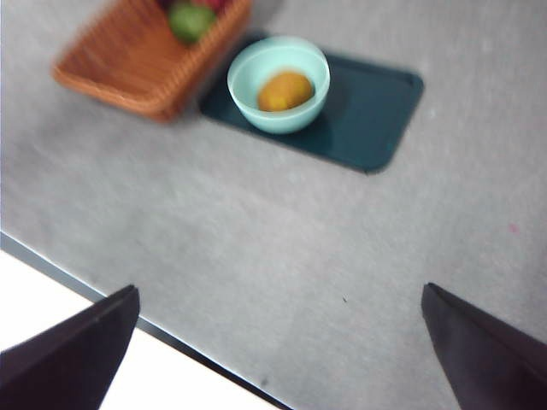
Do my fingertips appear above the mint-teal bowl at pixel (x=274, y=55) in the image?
No.
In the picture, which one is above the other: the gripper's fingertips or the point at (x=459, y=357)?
The gripper's fingertips.
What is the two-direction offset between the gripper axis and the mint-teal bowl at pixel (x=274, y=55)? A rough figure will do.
1 cm left / 7 cm up.
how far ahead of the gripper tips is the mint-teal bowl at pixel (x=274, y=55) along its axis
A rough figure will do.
About 42 cm.
